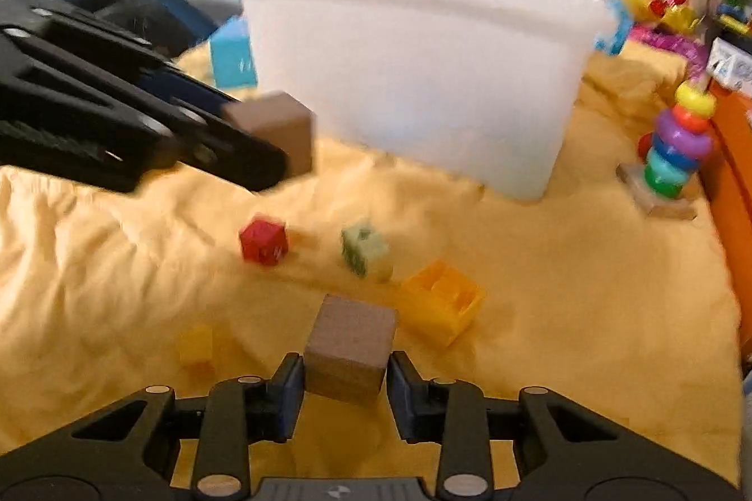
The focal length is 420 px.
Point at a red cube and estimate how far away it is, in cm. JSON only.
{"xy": [264, 240], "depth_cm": 22.2}
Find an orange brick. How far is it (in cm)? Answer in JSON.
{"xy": [441, 302], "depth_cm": 18.2}
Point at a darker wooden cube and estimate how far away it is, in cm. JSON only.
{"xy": [350, 356], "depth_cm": 13.1}
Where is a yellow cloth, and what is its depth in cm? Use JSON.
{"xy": [68, 292], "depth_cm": 21.2}
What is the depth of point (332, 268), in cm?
22.6
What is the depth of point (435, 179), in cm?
27.4
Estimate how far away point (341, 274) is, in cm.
22.2
